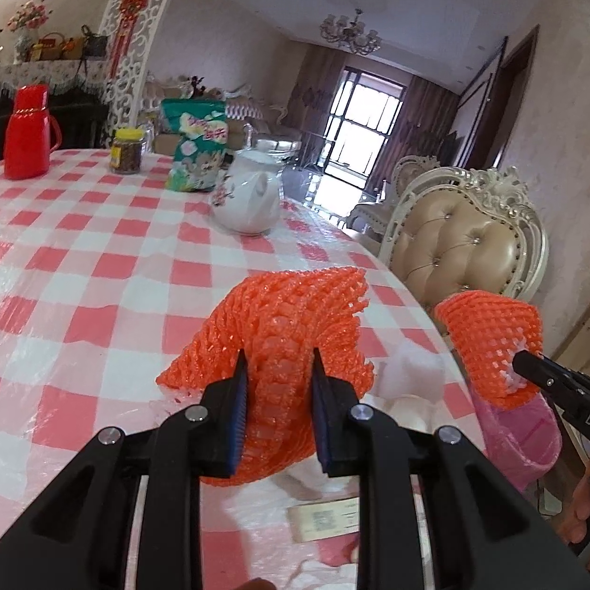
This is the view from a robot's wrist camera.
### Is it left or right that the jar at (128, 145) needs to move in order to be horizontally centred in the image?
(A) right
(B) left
A

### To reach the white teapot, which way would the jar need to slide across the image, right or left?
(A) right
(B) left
A

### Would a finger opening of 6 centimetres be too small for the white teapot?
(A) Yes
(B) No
A

